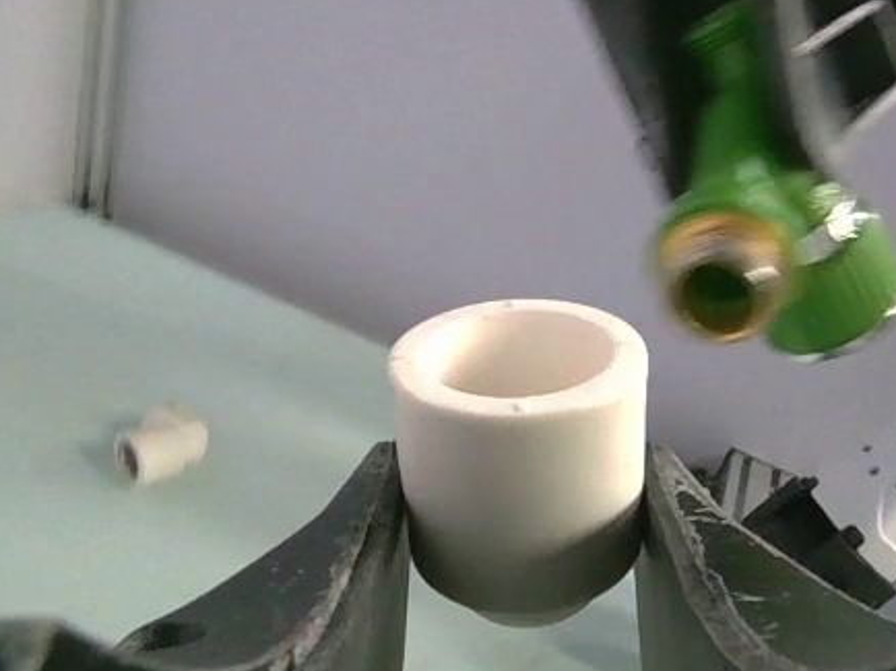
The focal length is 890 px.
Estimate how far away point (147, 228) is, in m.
0.96
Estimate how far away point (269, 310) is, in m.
0.84
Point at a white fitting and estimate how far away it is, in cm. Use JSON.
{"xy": [515, 370], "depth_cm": 13.0}
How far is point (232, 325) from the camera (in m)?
0.80
